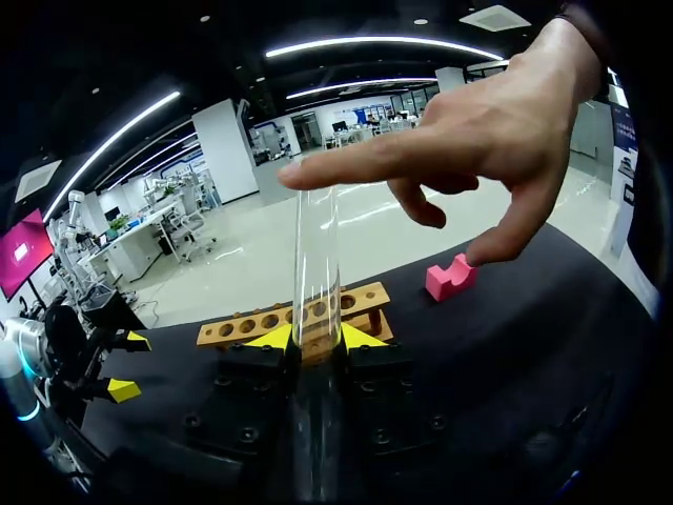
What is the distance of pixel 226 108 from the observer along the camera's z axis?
12.424 ft

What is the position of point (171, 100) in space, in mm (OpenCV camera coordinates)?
(-2813, -2699, 2763)

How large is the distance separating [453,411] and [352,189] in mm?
3461

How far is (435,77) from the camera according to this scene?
446.2cm

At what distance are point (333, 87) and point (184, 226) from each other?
5117mm

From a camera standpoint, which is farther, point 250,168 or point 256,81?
point 250,168

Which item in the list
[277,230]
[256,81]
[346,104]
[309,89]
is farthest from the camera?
[346,104]

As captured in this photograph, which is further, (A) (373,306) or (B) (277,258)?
(B) (277,258)

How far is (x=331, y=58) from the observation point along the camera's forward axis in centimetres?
345.5

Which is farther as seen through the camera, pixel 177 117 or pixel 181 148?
pixel 181 148

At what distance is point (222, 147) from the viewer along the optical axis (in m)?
4.163

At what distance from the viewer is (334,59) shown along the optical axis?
3527 mm

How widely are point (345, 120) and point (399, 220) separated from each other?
471.6 centimetres

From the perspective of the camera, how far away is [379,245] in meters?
1.949

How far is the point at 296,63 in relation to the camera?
340.1cm

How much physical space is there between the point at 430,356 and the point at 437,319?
0.206 ft

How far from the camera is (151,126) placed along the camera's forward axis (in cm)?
326.8

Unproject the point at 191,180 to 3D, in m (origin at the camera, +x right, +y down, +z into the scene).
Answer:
(-2.989, -1.476, 4.309)

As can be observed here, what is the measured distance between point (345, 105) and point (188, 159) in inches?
181.48

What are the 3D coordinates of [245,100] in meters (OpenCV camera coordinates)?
(-1.781, -3.341, 4.128)

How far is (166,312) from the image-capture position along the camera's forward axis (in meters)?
1.753

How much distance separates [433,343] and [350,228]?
2.143 m

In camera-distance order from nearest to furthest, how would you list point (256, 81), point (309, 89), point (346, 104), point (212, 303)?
point (212, 303) < point (256, 81) < point (309, 89) < point (346, 104)
